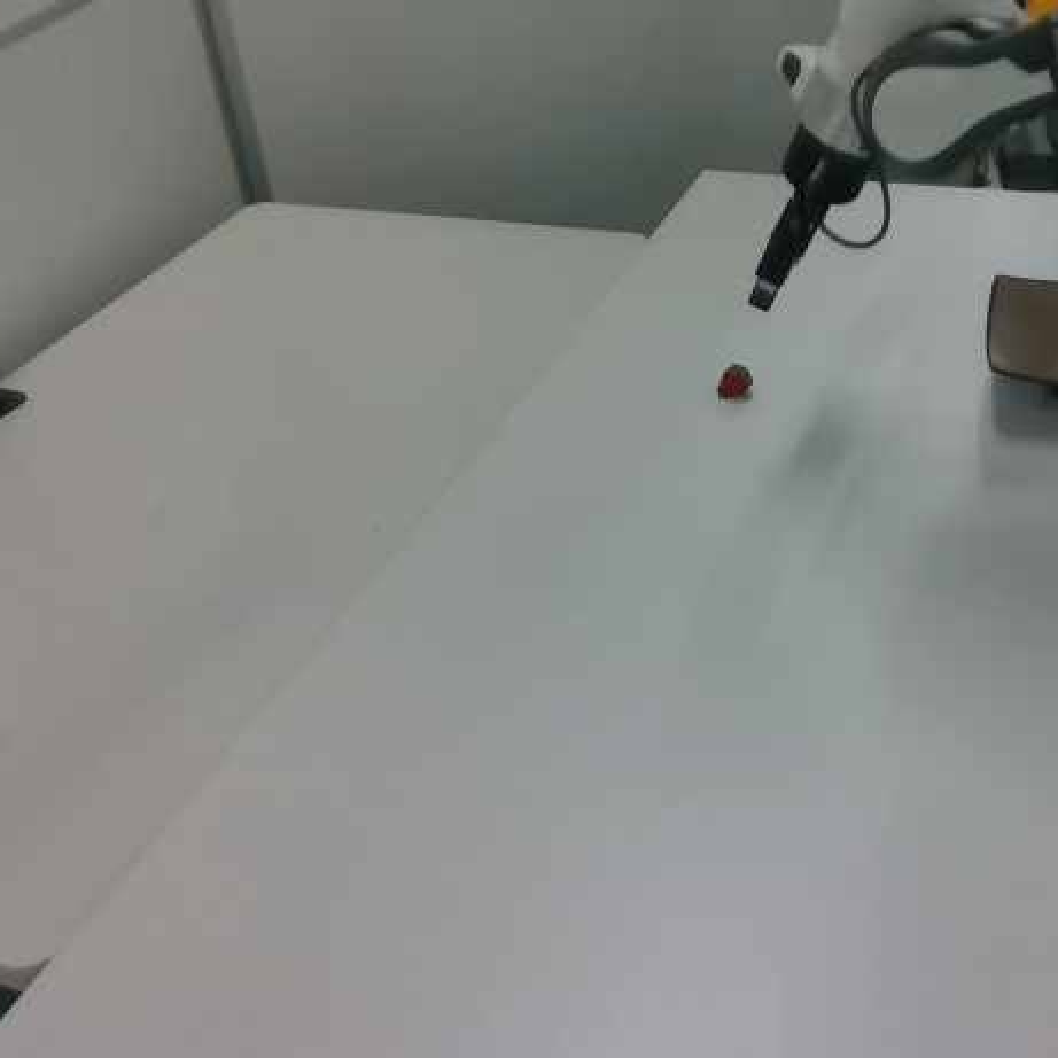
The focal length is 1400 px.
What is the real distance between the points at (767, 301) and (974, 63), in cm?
33.2
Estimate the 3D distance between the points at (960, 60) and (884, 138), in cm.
7.8
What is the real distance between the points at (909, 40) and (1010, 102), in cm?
14.4
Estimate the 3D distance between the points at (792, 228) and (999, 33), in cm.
23.4
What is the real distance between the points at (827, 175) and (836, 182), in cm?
1.1
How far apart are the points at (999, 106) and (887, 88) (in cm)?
8.4
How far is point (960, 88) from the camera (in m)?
1.003
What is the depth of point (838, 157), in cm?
119.1
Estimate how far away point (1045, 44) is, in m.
0.966
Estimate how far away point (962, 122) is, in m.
1.013
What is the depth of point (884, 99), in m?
1.034
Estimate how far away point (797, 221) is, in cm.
121.4
